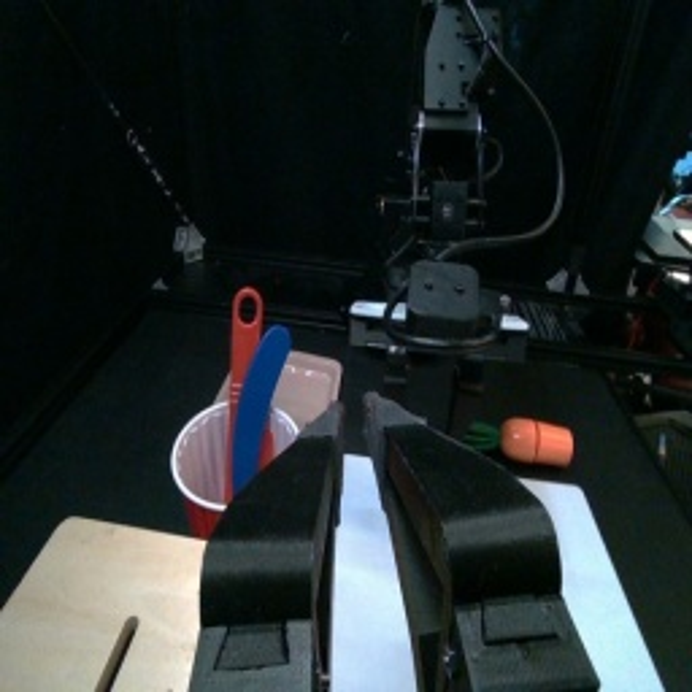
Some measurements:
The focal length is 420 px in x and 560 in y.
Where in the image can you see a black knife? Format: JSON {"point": null}
pixel (295, 120) or the blue toy knife nearer to camera
Format: JSON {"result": "blue toy knife"}
